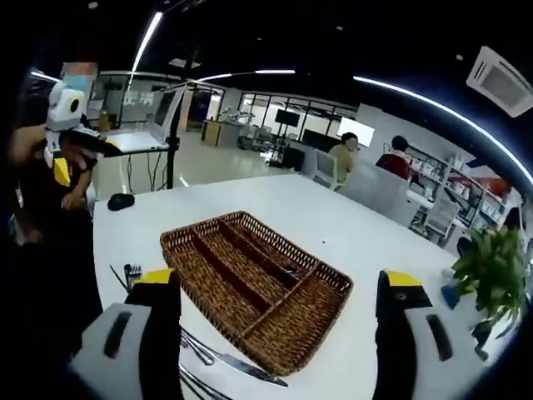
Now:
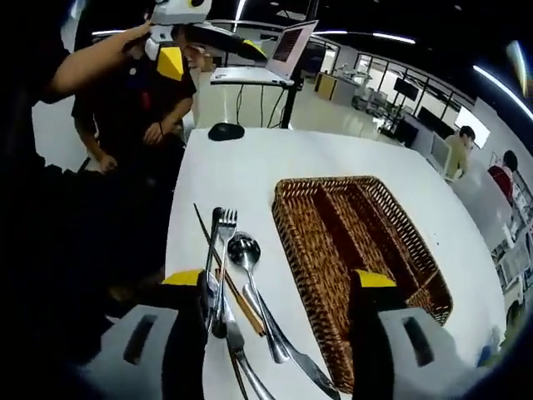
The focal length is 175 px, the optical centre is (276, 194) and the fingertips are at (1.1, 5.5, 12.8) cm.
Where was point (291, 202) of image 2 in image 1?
[176, 249]
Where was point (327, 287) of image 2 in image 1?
[220, 302]
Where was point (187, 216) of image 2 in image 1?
[107, 274]
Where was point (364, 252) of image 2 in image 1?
[243, 270]
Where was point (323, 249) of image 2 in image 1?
[208, 276]
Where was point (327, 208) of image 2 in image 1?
[203, 246]
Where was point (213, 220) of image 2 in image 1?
[125, 274]
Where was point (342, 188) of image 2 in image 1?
[215, 228]
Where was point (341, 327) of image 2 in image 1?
[242, 326]
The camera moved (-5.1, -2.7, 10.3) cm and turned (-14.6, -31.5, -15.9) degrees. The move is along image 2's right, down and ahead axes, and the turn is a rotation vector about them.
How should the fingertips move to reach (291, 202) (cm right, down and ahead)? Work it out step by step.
Match in image 1: (176, 249)
Lens distortion: too large to triangulate
Estimated depth ≈ 31.7 cm
Right of the camera = (x − centre x) × depth ÷ focal length = (291 − 276) × 31.7 ÷ 175 = 2.7 cm
Down from the camera = (y − centre y) × depth ÷ focal length = (202 − 194) × 31.7 ÷ 175 = 1.4 cm
From the fingertips = (right, down, depth) − fingertips = (2.7, 1.4, 31.7) − (1.1, 5.5, 12.8) = (1.6, -4.1, 18.9) cm
Between the fingers? no
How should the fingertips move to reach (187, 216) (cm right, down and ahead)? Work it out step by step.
Match in image 1: (107, 274)
Lens distortion: too large to triangulate
Estimated depth ≈ 26.3 cm
Right of the camera ≈ -14.7 cm
Down from the camera ≈ 3.6 cm
From the fingertips = (right, down, depth) − fingertips = (-14.7, 3.6, 26.3) − (1.1, 5.5, 12.8) = (-15.8, -1.9, 13.5) cm
Between the fingers? no
